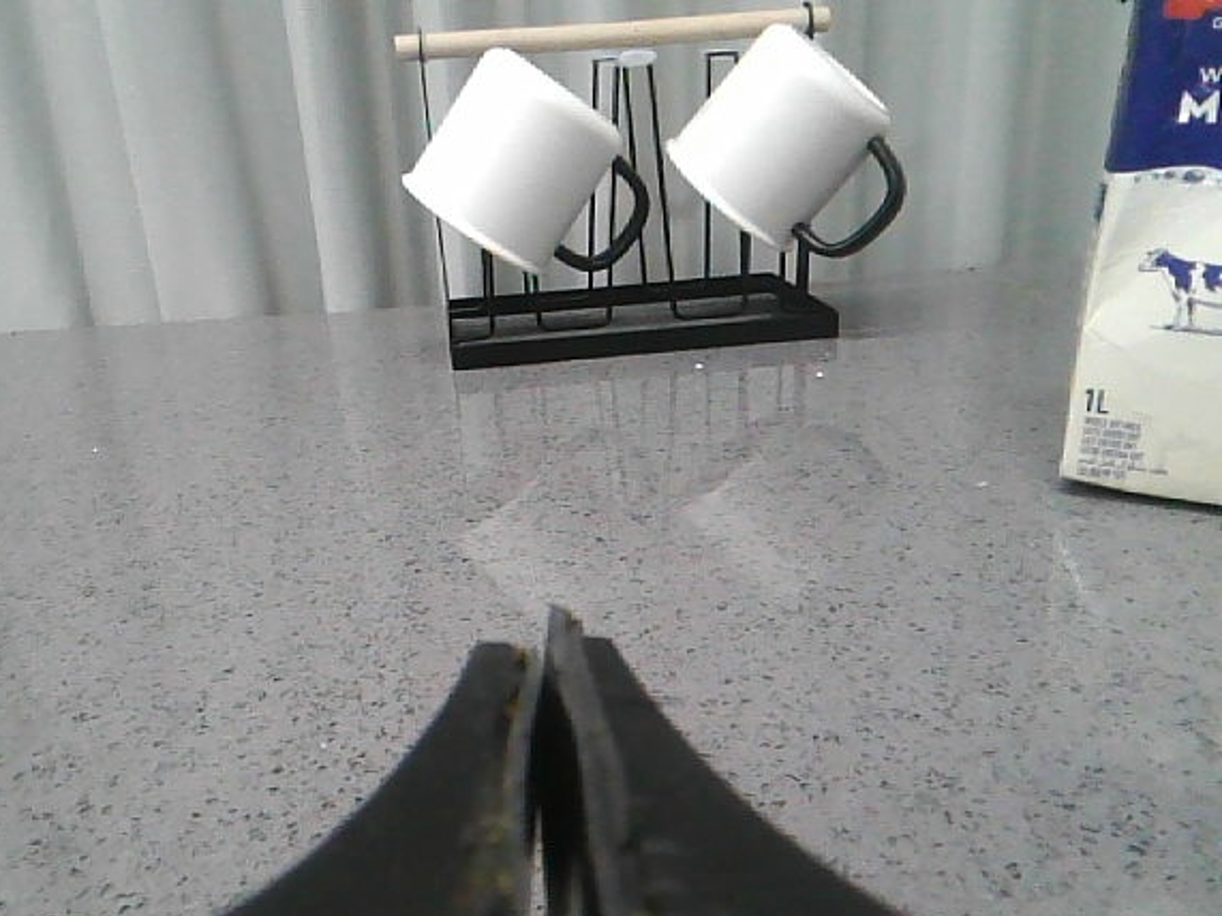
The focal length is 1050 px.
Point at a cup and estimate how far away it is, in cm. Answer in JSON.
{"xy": [790, 123], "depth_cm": 53.1}
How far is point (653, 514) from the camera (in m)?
0.392
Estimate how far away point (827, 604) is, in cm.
32.2
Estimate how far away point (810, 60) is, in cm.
52.4
